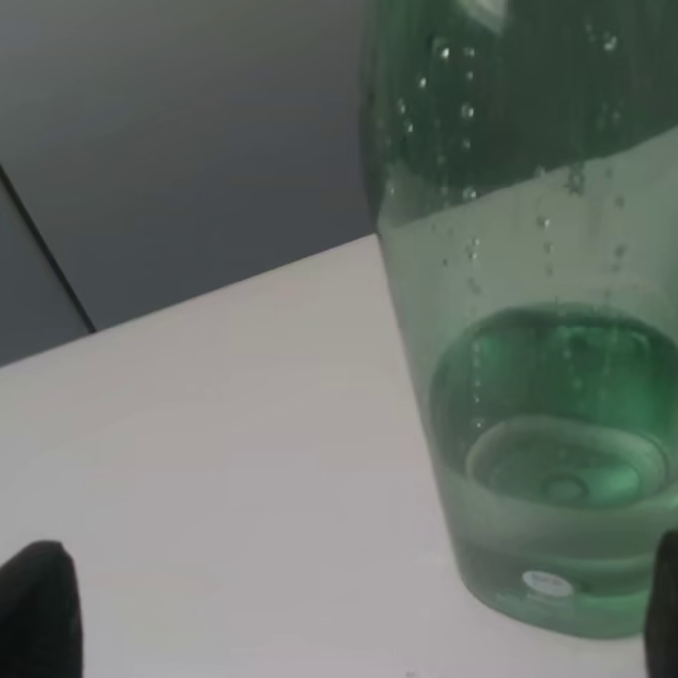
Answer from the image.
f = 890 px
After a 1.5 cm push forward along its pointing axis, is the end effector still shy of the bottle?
yep
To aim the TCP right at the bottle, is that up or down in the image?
up
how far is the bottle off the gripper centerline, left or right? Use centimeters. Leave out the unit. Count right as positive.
3.3
